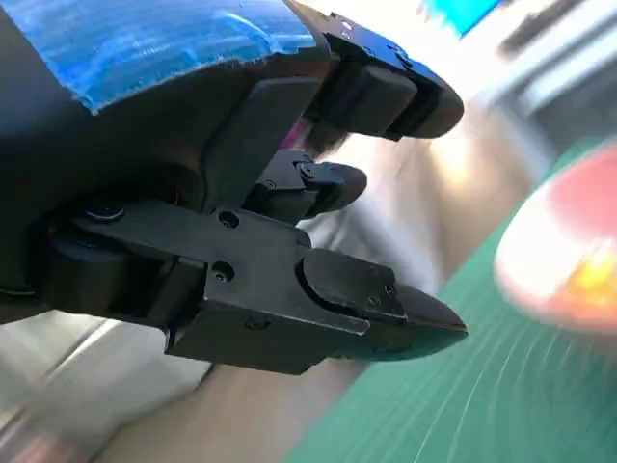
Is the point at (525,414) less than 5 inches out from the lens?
No.

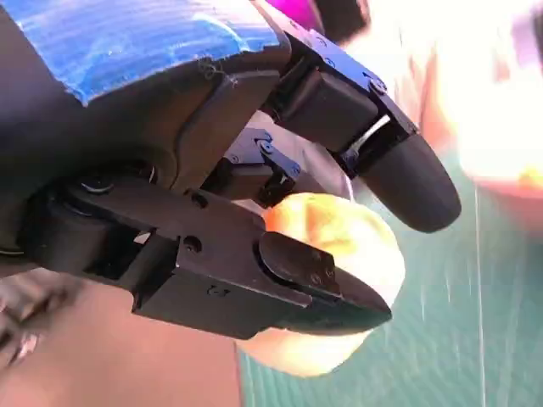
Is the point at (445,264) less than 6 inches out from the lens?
No.

